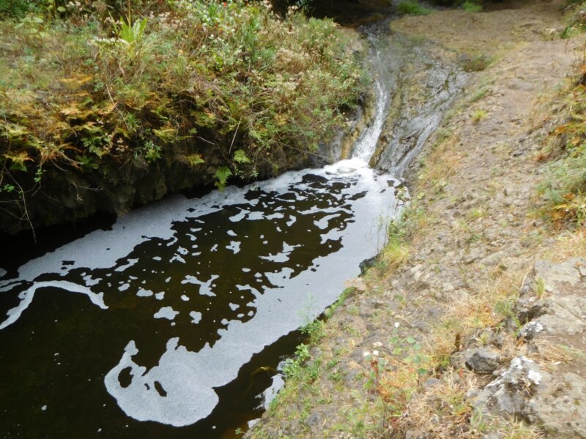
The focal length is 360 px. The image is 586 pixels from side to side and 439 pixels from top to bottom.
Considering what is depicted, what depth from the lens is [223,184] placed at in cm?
830

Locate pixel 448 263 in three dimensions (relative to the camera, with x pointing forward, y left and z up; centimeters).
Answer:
(472, -201, -57)

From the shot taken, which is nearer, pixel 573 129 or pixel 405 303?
pixel 405 303

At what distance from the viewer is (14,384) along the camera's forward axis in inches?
171

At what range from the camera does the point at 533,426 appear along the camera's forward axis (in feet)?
7.13

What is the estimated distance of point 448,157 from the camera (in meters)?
7.67

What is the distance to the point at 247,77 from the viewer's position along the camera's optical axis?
871cm

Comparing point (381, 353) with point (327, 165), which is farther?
point (327, 165)

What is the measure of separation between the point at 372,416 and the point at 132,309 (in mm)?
3881

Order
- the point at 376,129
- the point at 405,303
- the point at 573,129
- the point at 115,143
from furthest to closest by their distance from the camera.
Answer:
1. the point at 376,129
2. the point at 115,143
3. the point at 573,129
4. the point at 405,303

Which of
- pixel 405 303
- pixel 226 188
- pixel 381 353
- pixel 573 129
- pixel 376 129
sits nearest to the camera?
pixel 381 353

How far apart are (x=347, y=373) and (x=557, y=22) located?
49.3 ft

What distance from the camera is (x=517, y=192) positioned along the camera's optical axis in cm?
527

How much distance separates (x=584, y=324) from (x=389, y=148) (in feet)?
25.7

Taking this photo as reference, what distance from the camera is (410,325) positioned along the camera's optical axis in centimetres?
412

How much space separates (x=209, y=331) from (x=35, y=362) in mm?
2170

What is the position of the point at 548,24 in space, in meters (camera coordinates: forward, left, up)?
(12.59, -8.81, 6.74)

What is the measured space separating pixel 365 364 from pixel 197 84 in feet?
20.3

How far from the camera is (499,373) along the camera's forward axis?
102 inches

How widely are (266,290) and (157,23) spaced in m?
6.93

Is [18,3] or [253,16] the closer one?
[18,3]

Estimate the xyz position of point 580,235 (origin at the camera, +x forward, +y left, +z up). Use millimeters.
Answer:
(3676, -2898, -159)

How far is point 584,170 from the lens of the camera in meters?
4.23
